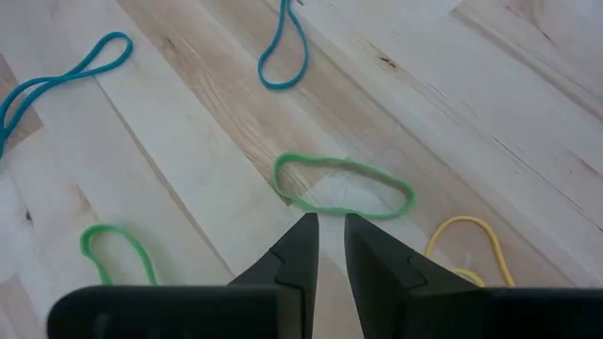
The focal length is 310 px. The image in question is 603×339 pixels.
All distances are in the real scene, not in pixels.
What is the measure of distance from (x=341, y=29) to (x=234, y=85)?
7.7 cm

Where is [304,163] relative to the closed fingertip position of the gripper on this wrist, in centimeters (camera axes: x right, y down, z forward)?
(-0.9, -2.3, 6.3)

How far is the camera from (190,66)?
199 millimetres

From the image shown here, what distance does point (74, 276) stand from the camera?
0.545ft

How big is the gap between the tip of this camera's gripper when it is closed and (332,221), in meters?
0.053

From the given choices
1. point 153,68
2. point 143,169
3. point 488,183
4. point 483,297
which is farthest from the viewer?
point 153,68

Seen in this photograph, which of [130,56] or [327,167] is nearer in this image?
[327,167]

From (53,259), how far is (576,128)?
0.294 m

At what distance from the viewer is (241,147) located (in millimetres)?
179

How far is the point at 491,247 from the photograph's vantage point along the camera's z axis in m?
0.150

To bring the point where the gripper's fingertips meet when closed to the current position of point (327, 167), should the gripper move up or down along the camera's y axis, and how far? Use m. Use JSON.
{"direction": "up", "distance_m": 0.020}

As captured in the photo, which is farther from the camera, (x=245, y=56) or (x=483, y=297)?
(x=245, y=56)

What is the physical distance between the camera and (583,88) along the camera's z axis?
16.8 centimetres

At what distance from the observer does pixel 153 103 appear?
0.194m

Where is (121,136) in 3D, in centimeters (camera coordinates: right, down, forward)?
(-11.2, -2.1, 18.9)

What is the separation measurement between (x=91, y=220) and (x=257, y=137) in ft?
0.349

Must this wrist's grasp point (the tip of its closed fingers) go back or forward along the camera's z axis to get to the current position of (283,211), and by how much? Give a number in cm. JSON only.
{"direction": "forward", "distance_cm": 5.6}

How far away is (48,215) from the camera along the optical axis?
0.178 m

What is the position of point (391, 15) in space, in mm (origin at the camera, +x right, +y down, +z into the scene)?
(57, -99, 195)

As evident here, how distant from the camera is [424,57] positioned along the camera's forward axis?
0.602 ft

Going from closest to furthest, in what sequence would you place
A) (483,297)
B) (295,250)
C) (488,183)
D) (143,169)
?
1. (483,297)
2. (295,250)
3. (488,183)
4. (143,169)

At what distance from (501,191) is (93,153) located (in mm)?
234

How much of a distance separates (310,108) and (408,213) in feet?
0.263

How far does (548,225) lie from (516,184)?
0.024m

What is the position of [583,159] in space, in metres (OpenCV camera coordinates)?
(0.145, -0.006, 0.157)

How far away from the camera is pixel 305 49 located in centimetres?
19.4
